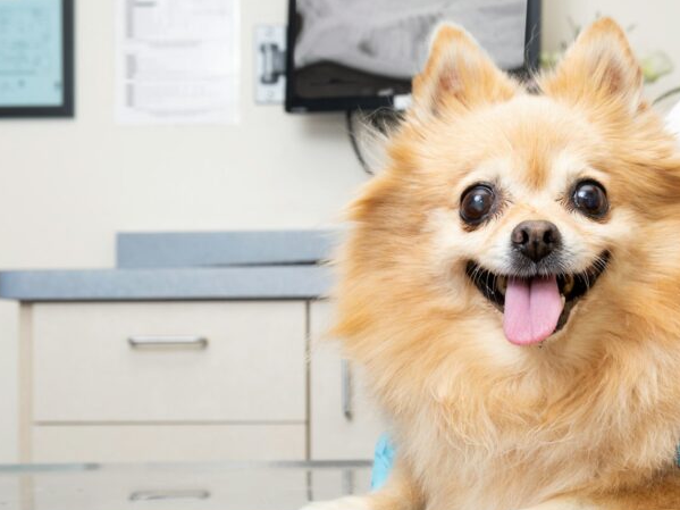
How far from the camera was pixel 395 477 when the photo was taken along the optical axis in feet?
3.83

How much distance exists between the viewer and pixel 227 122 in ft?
10.6

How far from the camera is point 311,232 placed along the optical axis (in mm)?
2837

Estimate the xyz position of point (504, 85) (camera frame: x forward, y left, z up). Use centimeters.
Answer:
(122, -19, 20)

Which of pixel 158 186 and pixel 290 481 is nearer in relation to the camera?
pixel 290 481

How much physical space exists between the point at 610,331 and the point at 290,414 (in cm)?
155

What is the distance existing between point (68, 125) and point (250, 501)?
2.31 meters

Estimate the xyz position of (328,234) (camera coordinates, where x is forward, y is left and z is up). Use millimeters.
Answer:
(1303, 14, 25)

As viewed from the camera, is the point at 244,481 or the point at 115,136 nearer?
the point at 244,481

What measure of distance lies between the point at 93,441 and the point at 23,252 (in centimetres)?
94

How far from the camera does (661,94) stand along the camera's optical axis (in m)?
3.11

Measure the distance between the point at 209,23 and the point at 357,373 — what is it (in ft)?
7.47

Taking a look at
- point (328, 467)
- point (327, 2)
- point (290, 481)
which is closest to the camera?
point (290, 481)

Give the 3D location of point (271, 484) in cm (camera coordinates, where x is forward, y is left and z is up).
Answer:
(141, 9, -31)

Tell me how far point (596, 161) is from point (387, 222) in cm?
25

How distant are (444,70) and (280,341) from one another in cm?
141

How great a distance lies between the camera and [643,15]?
124 inches

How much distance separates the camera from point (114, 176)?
3266 mm

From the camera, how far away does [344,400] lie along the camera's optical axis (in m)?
2.50

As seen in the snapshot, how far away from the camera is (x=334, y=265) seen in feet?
4.04

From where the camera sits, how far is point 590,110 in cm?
116

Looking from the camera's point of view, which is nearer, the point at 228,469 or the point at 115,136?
the point at 228,469

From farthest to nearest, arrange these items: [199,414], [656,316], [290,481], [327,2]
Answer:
[327,2] → [199,414] → [290,481] → [656,316]
